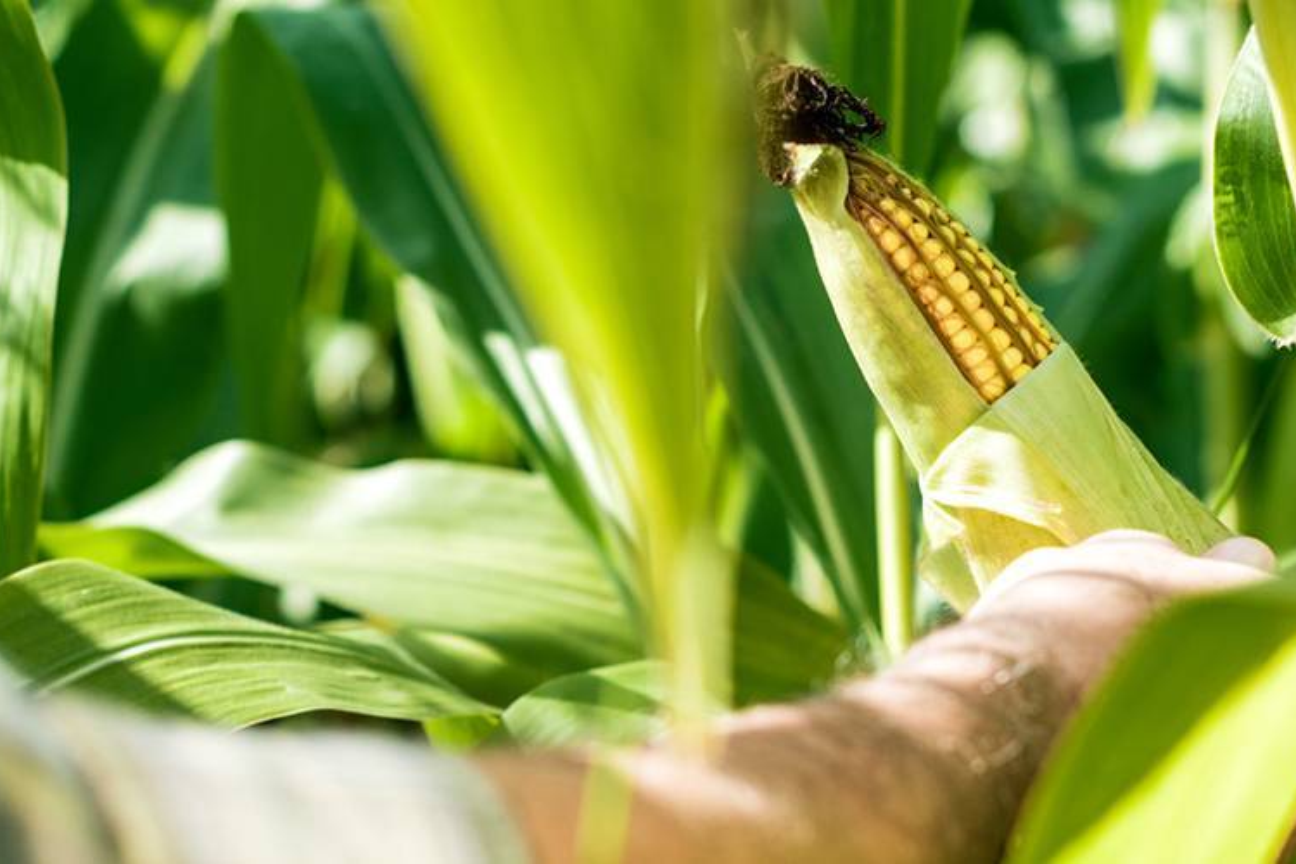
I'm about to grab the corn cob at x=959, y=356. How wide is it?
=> Probably around 0.05 m.
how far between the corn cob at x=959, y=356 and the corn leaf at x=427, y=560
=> Estimated: 0.49 m.
